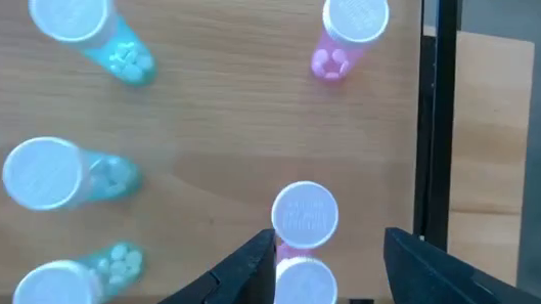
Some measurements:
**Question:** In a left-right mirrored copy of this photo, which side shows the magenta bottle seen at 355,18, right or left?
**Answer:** Left

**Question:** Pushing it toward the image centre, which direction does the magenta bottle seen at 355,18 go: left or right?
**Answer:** Left

